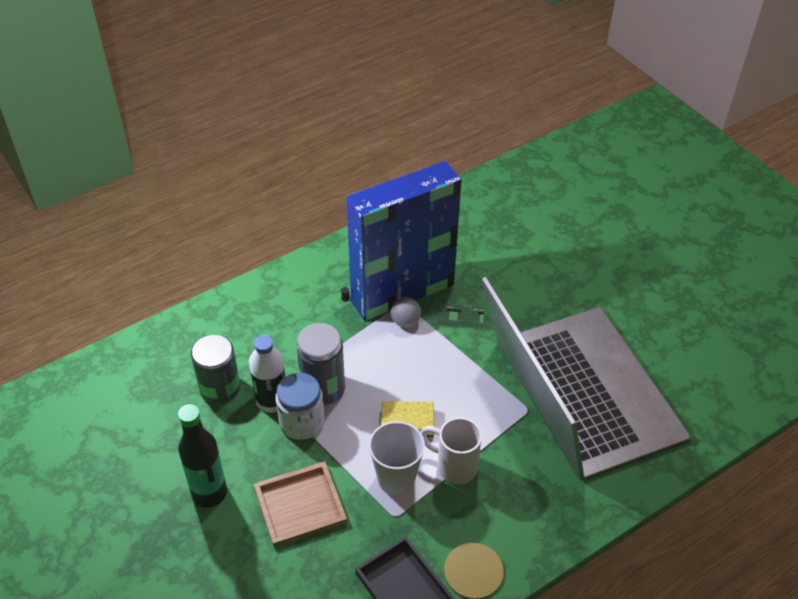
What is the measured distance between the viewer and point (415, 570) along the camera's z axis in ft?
5.299

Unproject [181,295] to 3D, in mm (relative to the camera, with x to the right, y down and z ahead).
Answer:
(-634, -11, 2984)

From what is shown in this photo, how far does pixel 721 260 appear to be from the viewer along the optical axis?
2.058 m

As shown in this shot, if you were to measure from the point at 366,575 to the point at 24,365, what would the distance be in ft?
5.164

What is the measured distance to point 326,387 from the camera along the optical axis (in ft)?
5.817

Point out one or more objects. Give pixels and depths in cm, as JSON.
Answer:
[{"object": "card", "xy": [460, 315], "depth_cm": 195.9}, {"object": "sponge", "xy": [409, 413], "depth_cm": 177.9}]

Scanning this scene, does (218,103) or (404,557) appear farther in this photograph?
(218,103)

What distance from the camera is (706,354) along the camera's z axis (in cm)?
190.3

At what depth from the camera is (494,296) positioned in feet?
5.661

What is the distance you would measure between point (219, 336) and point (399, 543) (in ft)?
1.564

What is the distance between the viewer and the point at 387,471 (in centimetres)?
162.7

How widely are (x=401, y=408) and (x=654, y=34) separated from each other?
2271 mm

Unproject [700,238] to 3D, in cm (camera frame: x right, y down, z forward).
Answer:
(61.8, -12.5, 209.9)

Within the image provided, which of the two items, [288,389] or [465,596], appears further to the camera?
[288,389]

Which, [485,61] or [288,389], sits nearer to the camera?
[288,389]

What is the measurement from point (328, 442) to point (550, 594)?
90.1 centimetres

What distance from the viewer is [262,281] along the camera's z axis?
79.26 inches

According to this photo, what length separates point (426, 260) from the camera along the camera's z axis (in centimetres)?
191.2
